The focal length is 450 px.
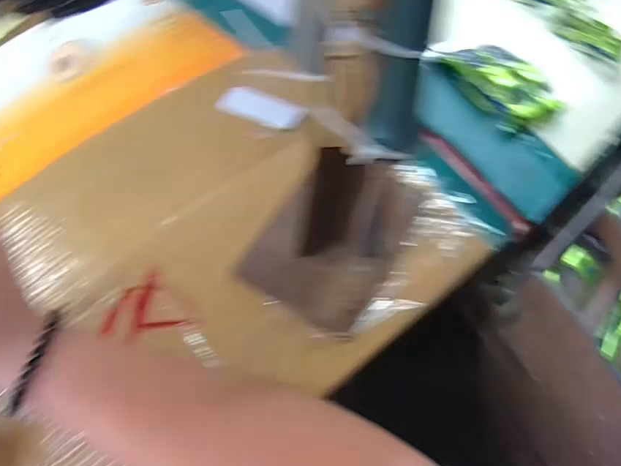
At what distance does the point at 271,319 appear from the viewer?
320 mm

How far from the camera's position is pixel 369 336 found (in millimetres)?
325

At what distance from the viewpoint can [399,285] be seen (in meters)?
0.35

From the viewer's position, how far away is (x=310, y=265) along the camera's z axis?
330 millimetres

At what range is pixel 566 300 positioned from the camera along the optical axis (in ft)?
1.20

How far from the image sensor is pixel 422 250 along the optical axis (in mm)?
367

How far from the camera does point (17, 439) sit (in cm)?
25.3

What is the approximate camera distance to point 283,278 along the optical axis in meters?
0.33
